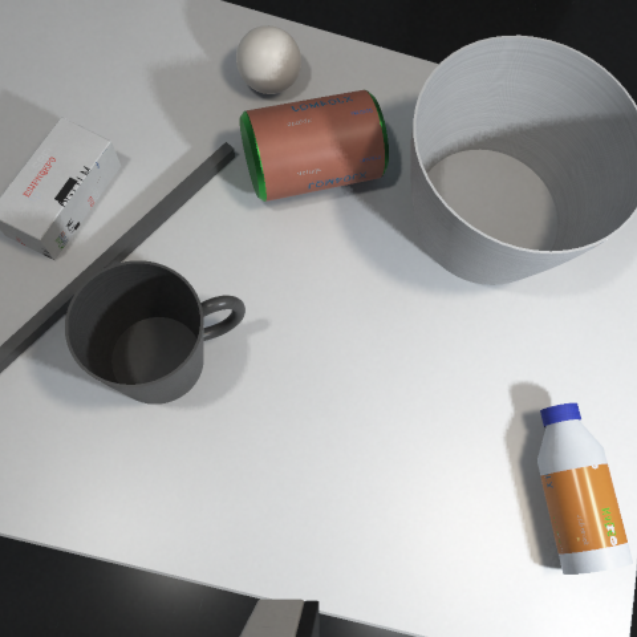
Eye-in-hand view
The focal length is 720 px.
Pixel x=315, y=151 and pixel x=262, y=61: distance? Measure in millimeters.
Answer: 105
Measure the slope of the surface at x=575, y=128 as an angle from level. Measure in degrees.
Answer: 79
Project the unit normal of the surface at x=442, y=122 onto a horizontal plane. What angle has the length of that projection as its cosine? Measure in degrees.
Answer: 12
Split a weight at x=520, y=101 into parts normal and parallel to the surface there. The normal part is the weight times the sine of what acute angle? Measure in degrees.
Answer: 11
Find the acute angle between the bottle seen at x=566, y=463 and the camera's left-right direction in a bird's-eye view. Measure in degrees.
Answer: 82
